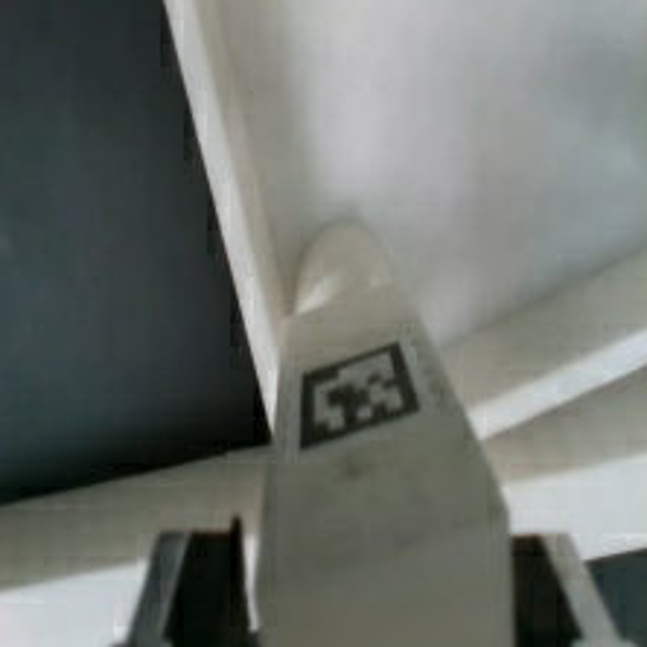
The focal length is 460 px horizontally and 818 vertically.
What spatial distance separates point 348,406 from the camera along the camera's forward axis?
80 mm

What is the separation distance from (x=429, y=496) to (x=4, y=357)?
167 mm

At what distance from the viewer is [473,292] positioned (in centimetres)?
15.4

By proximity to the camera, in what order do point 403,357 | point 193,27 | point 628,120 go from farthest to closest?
1. point 628,120
2. point 193,27
3. point 403,357

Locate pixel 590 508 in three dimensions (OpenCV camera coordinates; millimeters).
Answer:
(82, 32, 141)

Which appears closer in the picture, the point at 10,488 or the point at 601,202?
the point at 601,202

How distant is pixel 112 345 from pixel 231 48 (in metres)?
0.075

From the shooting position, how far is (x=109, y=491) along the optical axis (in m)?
0.174

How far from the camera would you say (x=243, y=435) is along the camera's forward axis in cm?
17.4

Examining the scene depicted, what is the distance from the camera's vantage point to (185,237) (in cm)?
15.6

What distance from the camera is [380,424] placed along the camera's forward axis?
0.075 metres

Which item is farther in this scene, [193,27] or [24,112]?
[24,112]

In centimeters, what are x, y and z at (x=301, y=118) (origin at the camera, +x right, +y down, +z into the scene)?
(-0.7, -3.6, 14.2)

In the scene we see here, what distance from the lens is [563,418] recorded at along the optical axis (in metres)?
0.147

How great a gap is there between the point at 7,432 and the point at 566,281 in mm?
203

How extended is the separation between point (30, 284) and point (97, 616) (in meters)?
0.068

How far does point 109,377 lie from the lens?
6.65 inches

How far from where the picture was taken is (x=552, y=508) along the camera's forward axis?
0.465 ft

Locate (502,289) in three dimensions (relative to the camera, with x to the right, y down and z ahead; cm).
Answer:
(6.0, -0.6, 15.4)

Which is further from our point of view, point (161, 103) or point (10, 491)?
point (10, 491)

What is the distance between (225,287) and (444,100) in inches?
3.15

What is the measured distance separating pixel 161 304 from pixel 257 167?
4.6 centimetres

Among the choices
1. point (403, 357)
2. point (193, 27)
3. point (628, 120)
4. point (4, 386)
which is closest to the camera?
point (403, 357)
